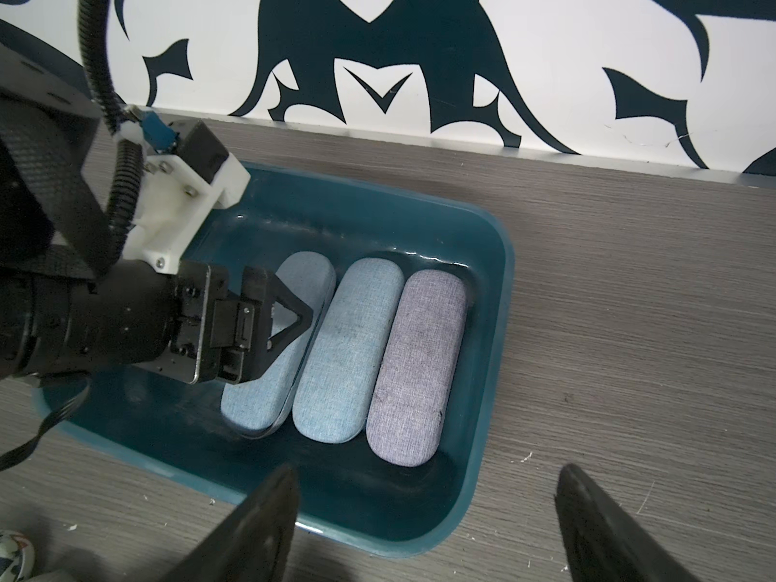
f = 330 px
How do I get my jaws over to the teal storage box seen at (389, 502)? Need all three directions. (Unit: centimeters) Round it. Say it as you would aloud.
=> Left: three centimetres; down: sixteen centimetres; forward: nine centimetres
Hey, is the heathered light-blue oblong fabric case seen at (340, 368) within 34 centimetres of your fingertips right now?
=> Yes
